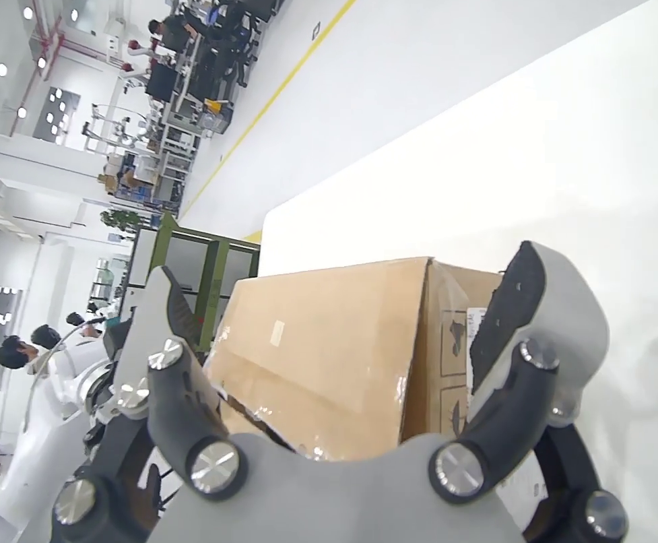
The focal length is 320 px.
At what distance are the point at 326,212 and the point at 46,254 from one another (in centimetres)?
630.9

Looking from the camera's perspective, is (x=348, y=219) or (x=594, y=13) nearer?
(x=348, y=219)

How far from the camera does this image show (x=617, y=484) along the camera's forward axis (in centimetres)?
20.2

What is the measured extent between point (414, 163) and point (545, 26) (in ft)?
3.102

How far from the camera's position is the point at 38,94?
473.0 centimetres

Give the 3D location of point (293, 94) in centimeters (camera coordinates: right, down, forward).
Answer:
(-30.4, -141.3, 247.8)

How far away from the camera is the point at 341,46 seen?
1960 mm

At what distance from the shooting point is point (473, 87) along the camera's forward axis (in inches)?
42.28

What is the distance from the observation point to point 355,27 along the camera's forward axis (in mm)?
1840

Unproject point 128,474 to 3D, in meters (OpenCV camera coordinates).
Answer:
(-0.045, 0.045, 0.074)

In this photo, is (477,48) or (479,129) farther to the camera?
(477,48)

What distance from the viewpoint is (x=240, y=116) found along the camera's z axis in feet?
11.883

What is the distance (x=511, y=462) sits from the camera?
61mm

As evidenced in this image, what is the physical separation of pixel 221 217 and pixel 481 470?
3.673 metres

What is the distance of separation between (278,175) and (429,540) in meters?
2.551

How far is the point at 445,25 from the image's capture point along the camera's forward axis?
122.0 cm

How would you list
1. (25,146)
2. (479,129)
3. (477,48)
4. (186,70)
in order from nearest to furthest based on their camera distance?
(479,129) < (477,48) < (186,70) < (25,146)

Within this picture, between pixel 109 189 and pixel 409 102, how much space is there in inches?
198.87

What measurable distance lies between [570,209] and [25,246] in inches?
274.65

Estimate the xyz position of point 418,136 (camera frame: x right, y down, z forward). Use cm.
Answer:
(11.6, -18.0, 41.0)

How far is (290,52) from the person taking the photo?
2683 mm

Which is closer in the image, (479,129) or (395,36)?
(479,129)

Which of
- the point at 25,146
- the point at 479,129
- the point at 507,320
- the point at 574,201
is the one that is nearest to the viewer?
the point at 507,320
